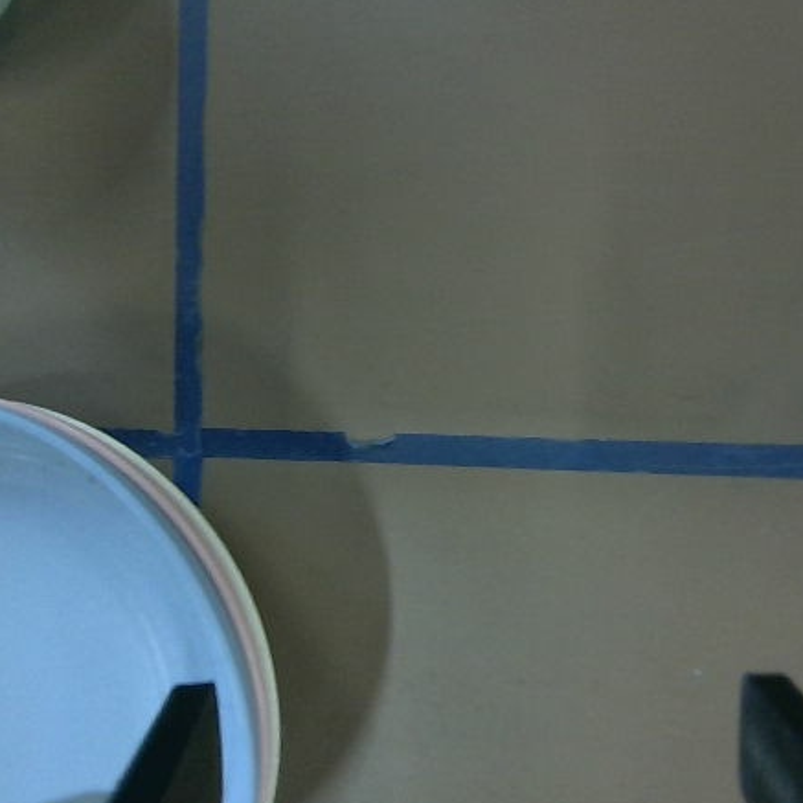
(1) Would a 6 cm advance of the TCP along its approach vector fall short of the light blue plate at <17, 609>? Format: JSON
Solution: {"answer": true}
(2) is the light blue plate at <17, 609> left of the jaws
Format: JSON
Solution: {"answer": true}
